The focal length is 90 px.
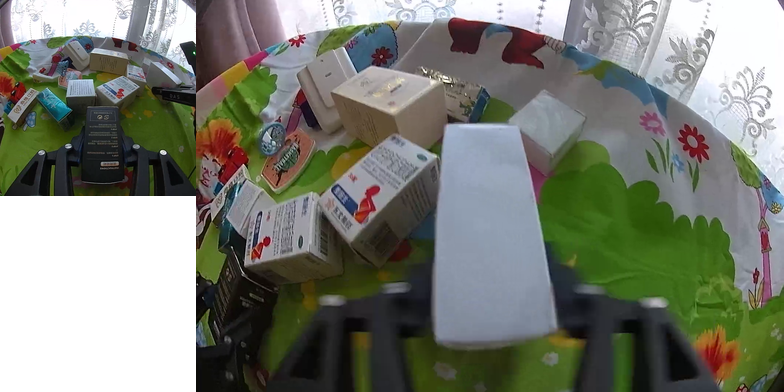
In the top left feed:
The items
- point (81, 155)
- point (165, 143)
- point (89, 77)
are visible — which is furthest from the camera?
point (89, 77)

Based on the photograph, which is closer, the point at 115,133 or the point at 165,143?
the point at 115,133

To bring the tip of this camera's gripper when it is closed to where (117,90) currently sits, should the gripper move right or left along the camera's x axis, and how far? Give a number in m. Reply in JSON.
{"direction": "right", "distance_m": 0.023}

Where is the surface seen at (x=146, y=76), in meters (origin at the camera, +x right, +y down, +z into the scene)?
(0.123, -0.058, 0.209)

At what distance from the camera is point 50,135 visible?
4.54 inches

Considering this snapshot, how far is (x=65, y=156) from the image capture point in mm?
61

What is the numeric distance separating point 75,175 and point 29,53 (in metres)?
0.332

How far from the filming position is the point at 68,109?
0.373 ft

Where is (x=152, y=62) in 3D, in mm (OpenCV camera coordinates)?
(127, -86, 180)

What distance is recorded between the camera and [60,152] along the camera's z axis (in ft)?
0.212

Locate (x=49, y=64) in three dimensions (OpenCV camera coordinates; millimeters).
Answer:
(-132, -91, 216)

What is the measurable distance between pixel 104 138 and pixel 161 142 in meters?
0.112

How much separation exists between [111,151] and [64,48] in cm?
23.4

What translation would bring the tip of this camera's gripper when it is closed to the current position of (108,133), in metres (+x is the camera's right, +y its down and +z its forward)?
(0.005, -0.008, -0.041)

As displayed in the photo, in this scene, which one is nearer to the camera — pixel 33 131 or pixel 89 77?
pixel 33 131

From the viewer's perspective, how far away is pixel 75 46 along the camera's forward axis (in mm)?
215

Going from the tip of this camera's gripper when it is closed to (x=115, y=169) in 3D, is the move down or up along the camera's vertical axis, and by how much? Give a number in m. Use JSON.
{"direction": "down", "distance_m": 0.019}

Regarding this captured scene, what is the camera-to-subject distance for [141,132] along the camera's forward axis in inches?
5.11

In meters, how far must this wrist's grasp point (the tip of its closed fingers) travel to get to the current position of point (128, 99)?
0.061

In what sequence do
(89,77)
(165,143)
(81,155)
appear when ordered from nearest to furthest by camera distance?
(81,155)
(165,143)
(89,77)

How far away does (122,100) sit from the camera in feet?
0.420

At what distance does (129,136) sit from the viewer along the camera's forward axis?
0.410 ft

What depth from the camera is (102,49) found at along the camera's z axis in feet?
0.777

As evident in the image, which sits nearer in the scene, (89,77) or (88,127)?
(88,127)

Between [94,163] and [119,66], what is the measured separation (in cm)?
21.5

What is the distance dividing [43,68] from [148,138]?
0.923 ft

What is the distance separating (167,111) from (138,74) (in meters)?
0.106
